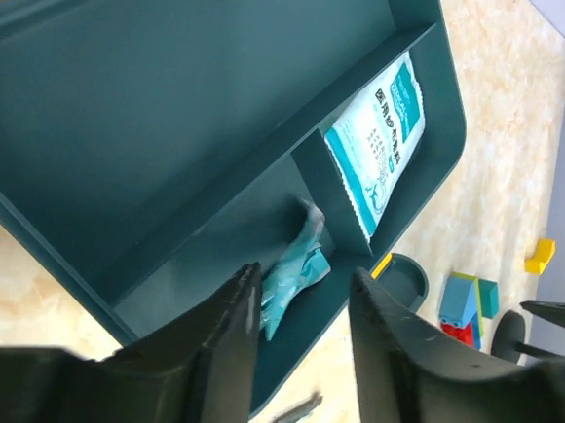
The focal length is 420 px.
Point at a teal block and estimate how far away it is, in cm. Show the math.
Position in the image: (488, 287)
Endpoints: (487, 280), (490, 318)
Size in pixels = √((490 - 487)² + (318 - 280)²) = 38 px
True size ≈ 5.6 cm
Distance = focal length · true size / size in pixels = 420 · 5.6 / 38 = 61.9 cm
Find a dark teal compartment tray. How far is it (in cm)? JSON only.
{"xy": [121, 109], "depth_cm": 13.9}
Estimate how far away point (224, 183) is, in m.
0.161
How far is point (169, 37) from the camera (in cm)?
14.7
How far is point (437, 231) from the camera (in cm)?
50.7
